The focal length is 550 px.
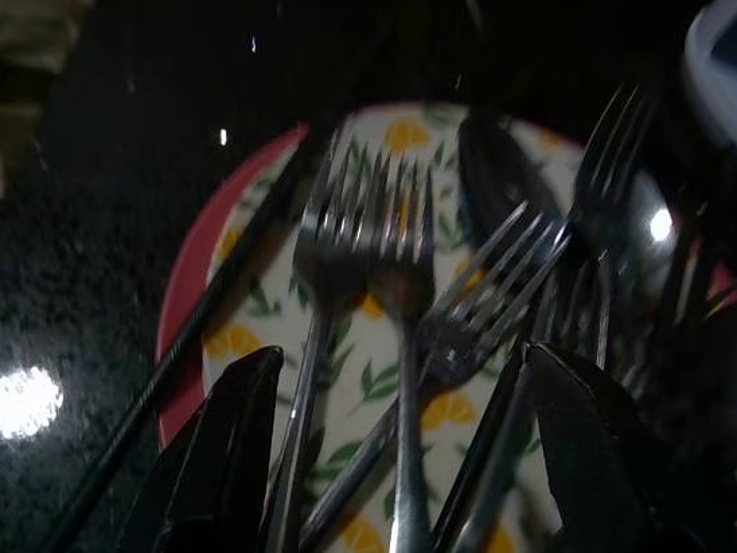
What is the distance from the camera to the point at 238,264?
0.577 feet

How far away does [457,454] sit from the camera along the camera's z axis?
163 millimetres

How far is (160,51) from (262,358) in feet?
0.705

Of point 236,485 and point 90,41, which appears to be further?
point 90,41

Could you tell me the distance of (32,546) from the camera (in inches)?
5.64

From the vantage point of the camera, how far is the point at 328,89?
0.887ft

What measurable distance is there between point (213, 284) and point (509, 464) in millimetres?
105

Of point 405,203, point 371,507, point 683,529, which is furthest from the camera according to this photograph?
point 405,203

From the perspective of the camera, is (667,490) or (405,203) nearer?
(667,490)

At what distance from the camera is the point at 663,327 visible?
19.2cm

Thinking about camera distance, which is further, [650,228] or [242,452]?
[650,228]

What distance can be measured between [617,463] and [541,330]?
0.115 meters

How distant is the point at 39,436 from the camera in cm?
15.8

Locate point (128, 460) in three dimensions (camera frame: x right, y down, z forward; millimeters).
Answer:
(-71, 54, 159)

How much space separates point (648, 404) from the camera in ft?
0.572

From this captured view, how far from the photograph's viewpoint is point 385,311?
187mm

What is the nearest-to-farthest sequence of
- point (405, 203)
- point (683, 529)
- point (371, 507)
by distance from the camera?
1. point (683, 529)
2. point (371, 507)
3. point (405, 203)

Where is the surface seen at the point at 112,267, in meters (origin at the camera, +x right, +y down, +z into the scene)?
(-0.092, -0.003, 0.193)

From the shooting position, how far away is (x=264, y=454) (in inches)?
3.67

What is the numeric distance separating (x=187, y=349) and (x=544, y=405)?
0.101 metres

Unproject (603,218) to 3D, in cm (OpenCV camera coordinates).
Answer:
(9.2, -2.3, 21.6)

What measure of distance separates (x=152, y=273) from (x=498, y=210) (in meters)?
0.132

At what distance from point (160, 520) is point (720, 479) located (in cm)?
17.2
